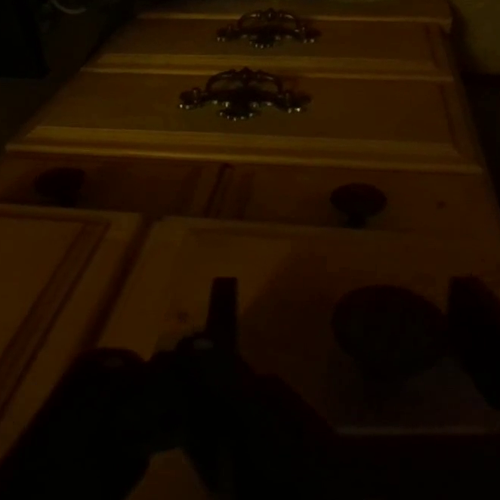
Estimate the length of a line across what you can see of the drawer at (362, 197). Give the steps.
Physical span ≈ 17.6 cm
Opposite edges: (224, 187), (497, 207)
Apparent span = √((497 − 224)² + (207 − 187)²) = 274 px
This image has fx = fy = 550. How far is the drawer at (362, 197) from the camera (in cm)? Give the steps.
Distance from the camera = focal length × physical span ÷ apparent span = 550 × 17.6 ÷ 274 = 35.3 cm
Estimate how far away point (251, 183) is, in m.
0.38
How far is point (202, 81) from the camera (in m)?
0.49
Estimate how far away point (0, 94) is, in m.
0.85
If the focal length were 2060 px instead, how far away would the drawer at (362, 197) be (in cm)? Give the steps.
Distance from the camera = focal length × physical span ÷ apparent span = 2060 × 17.6 ÷ 274 = 132.3 cm
